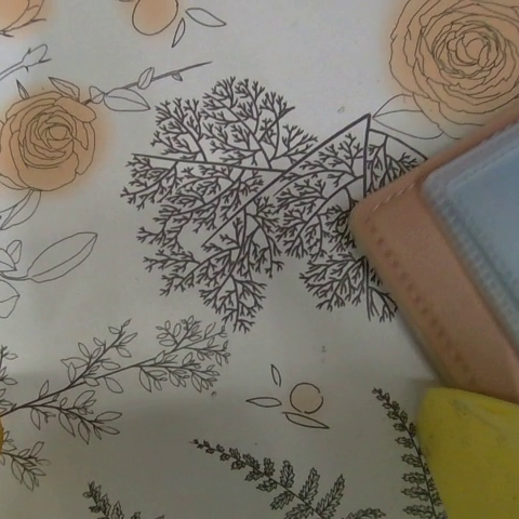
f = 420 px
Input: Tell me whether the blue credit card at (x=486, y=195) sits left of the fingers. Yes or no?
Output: no
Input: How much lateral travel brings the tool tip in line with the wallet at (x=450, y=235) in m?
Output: right: 0.05 metres
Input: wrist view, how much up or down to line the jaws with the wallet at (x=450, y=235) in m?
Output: up: 0.04 metres
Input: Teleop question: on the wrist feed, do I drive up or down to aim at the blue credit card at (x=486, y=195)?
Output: up
